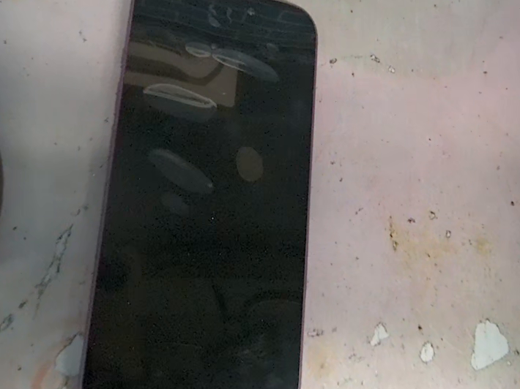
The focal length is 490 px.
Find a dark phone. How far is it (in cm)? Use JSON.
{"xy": [199, 280], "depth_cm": 16.9}
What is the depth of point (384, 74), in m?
0.22
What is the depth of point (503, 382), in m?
0.21
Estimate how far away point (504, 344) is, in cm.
21.8
